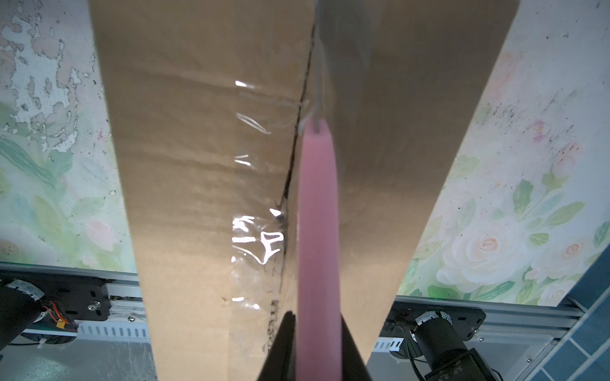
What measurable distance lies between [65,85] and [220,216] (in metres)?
0.26

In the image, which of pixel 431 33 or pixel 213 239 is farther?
pixel 213 239

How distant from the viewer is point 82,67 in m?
0.20

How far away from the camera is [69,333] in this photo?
0.34 meters

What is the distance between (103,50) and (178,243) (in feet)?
0.21

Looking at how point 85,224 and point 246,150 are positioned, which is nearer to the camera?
point 246,150

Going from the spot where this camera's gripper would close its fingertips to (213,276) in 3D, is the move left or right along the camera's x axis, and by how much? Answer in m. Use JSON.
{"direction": "left", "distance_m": 0.044}

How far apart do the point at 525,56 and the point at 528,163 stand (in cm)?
12.4

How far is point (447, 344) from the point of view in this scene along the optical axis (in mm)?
318

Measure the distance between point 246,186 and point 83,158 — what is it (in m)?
0.27

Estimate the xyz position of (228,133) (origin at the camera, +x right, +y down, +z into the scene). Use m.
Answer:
(-0.028, -0.022, 0.075)

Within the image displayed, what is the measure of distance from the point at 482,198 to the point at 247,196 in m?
0.33

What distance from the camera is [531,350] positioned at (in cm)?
44.4

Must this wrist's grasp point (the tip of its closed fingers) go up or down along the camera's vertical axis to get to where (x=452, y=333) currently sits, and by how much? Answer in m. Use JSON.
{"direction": "down", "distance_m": 0.139}

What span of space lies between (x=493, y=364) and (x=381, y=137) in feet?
2.07

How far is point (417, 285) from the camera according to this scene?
0.35 m

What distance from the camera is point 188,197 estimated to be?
0.08m

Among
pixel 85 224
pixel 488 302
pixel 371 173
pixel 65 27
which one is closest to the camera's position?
pixel 371 173

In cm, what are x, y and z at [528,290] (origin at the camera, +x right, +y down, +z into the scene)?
(38.3, 14.8, 37.6)

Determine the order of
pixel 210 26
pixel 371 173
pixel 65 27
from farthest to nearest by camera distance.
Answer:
pixel 65 27
pixel 371 173
pixel 210 26

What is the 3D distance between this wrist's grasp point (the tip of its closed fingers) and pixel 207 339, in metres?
0.07

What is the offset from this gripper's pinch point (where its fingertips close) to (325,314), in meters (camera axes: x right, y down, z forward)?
(0.005, -0.024, -0.040)

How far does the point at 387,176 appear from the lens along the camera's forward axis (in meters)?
0.09

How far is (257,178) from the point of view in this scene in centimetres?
8.3

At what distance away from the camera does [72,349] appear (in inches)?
13.67

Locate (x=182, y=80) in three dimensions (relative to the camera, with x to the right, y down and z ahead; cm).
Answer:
(-4.0, -3.5, 6.8)

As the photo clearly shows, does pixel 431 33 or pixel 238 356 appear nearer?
pixel 431 33
